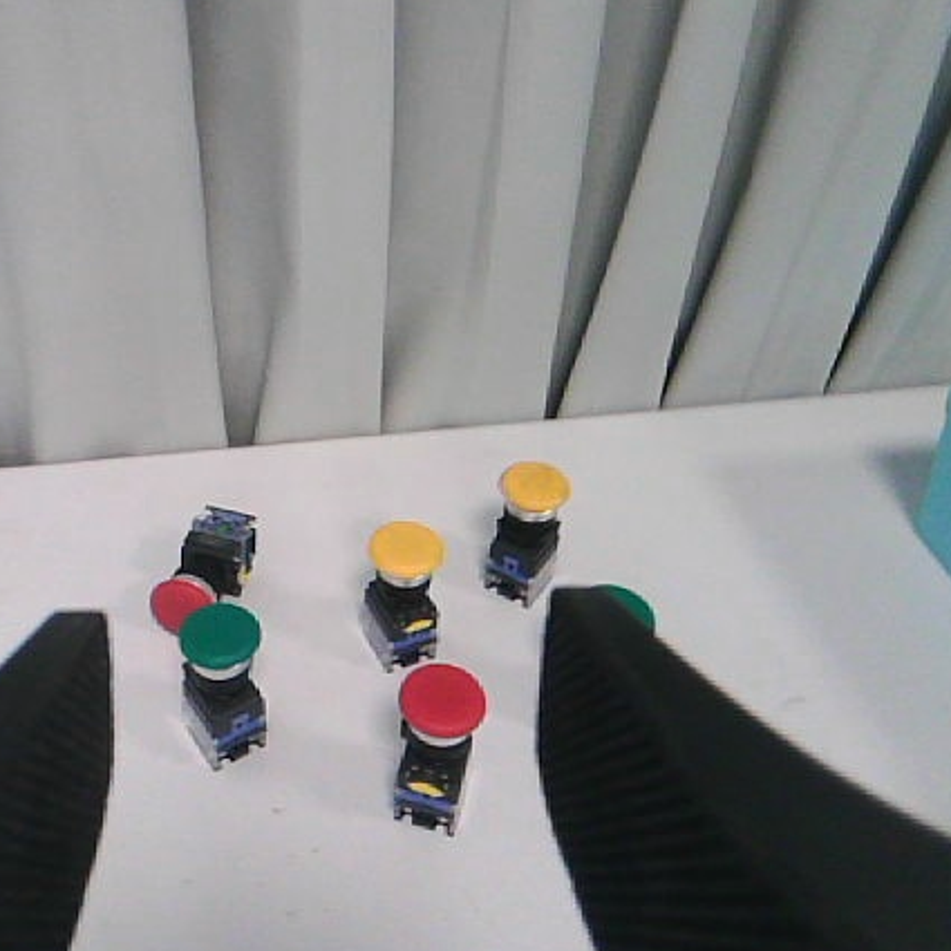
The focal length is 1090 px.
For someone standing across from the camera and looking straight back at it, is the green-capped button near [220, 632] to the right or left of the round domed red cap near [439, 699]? Right.
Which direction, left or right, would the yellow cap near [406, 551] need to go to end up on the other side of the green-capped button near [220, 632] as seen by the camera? Left.
